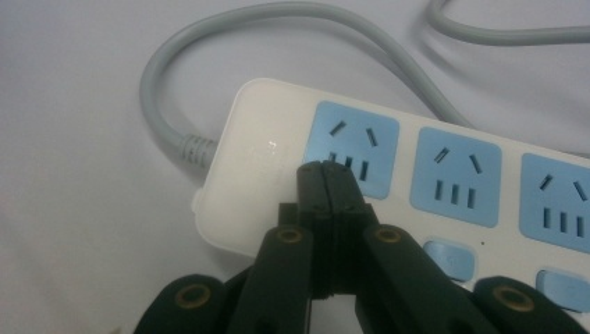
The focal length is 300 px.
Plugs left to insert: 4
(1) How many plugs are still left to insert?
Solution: There are 4 plugs left to insert.
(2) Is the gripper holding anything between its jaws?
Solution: No, its jaws look closed with nothing held between them.
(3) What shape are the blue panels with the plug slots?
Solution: They are roughly square with slightly rounded corners.
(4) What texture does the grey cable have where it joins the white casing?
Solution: Ridged, with raised bands
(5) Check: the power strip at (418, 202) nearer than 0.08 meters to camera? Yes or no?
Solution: No
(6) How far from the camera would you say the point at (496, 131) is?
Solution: The point at (496, 131) sits about 0.158 meters away.
